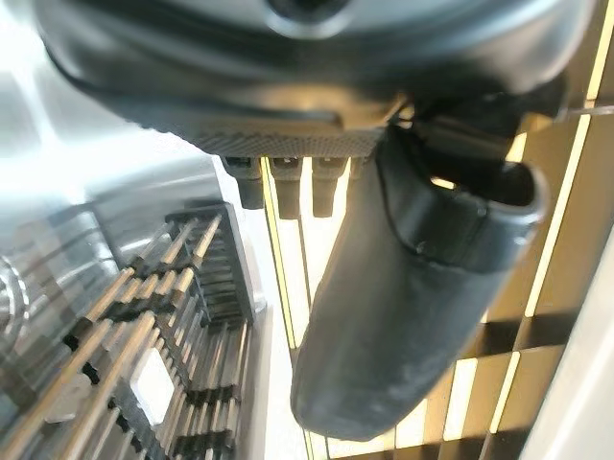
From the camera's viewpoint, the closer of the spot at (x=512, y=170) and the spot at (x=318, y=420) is the spot at (x=512, y=170).
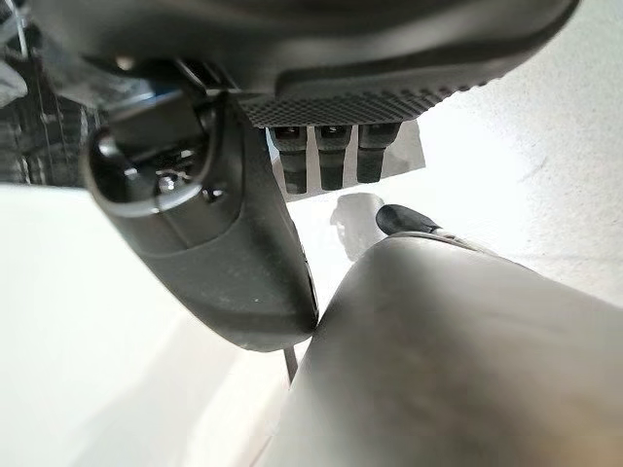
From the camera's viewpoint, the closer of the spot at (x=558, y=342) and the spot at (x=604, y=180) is the spot at (x=558, y=342).
